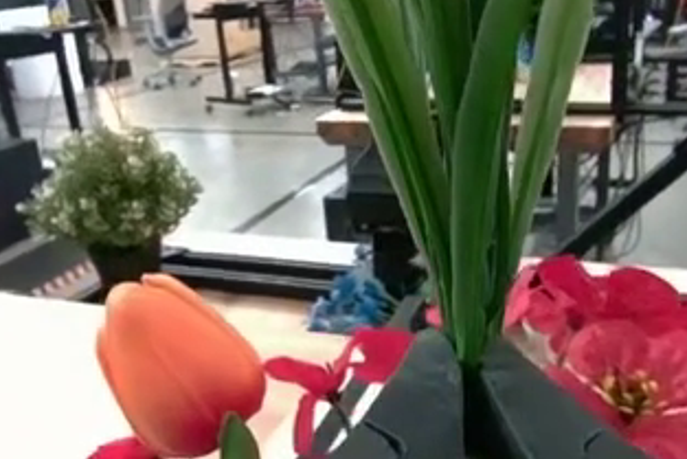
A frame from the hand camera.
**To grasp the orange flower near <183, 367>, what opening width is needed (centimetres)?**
3.8

